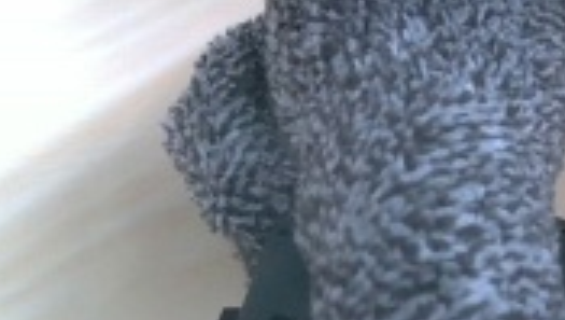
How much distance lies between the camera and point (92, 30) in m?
0.184

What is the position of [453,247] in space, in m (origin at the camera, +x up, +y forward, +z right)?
(-0.009, 0.067, 0.017)

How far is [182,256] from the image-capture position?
0.145m

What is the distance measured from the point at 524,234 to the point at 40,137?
4.77 inches

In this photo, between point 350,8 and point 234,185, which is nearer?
point 350,8

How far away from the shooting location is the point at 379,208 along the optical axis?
0.238 feet

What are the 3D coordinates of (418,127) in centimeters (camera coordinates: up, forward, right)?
(0.3, 7.6, 1.5)

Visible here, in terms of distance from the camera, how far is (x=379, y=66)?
82 mm

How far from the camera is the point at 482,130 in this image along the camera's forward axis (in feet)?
0.246

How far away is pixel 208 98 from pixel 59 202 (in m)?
0.044

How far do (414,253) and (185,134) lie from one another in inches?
2.78

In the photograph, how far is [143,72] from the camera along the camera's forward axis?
0.176 m

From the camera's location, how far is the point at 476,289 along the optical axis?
0.209ft

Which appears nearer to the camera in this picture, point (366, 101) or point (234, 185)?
point (366, 101)

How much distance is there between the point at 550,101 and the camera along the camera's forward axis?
0.269ft

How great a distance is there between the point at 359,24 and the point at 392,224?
2.7cm

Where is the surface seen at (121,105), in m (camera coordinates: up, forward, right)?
(0.012, 0.169, -0.037)

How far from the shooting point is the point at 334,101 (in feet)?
0.273
